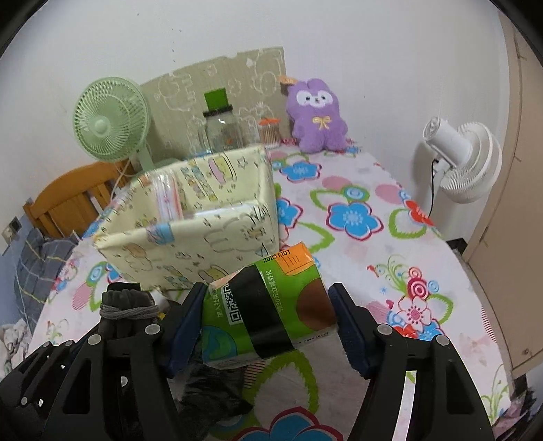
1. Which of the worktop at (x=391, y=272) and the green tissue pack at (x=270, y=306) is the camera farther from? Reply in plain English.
As for the worktop at (x=391, y=272) and the green tissue pack at (x=270, y=306), the farther away is the worktop.
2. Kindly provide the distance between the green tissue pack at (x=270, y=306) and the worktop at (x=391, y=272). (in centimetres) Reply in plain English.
Measured point to point, the green tissue pack at (x=270, y=306) and the worktop at (x=391, y=272) are 17.0 centimetres apart.
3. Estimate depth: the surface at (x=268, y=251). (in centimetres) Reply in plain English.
The camera sees the surface at (x=268, y=251) at a depth of 18.7 centimetres.
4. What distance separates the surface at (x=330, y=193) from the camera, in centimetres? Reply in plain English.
From where the picture was taken, the surface at (x=330, y=193) is about 33.6 centimetres away.
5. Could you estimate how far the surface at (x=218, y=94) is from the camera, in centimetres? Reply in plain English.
The surface at (x=218, y=94) appears at a camera distance of 40.6 centimetres.
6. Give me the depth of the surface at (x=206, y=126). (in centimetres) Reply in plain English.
From the viewpoint of this photo, the surface at (x=206, y=126) is 44.8 centimetres away.
